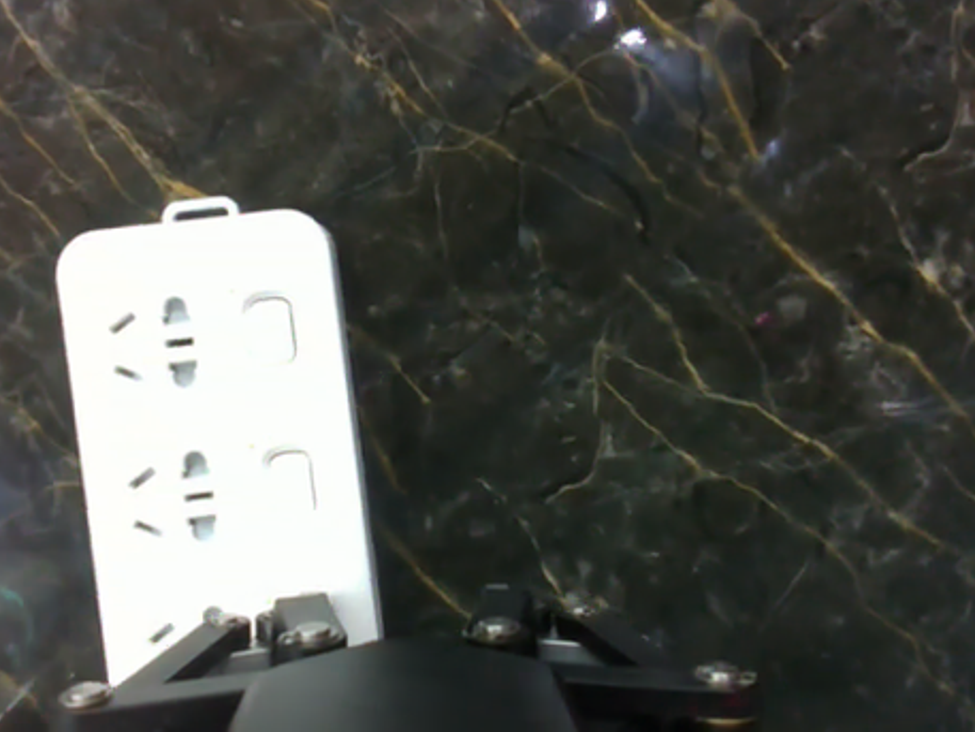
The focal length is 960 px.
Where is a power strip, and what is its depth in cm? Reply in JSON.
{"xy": [199, 293], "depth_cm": 25.5}
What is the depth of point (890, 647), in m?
0.29
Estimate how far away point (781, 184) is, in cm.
28.5
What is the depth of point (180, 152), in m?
0.28
